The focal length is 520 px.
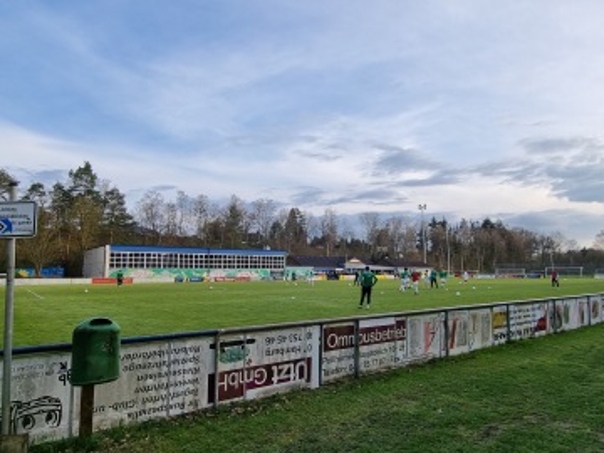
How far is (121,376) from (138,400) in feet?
1.22

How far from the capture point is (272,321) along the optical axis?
16985 mm

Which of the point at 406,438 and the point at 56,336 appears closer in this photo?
the point at 406,438

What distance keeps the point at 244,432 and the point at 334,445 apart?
1.12 m

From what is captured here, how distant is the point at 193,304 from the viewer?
25.1 meters

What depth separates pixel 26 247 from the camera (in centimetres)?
7501

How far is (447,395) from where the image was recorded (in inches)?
302

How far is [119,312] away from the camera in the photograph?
819 inches

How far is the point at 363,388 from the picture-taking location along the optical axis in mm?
8111

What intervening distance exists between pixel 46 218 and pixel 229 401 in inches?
3219

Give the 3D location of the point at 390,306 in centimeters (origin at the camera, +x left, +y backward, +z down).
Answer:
(-413, -2409, 371)

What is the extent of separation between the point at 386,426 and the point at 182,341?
9.02 ft

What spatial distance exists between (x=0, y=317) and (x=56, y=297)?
13.1m

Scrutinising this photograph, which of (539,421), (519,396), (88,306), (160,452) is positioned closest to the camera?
(160,452)

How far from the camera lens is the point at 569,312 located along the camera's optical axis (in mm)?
15400

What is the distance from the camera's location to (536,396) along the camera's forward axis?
7.55 metres

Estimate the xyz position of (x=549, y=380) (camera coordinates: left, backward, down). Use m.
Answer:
(-4.21, -8.70, 2.61)

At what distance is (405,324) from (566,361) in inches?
141

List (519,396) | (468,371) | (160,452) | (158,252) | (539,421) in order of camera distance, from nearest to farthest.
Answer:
(160,452), (539,421), (519,396), (468,371), (158,252)

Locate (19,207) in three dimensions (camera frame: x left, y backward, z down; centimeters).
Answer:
(289, -538, -20)

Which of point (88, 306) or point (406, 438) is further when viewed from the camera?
point (88, 306)

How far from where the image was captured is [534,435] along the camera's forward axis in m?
5.78

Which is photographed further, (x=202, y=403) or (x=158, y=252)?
(x=158, y=252)
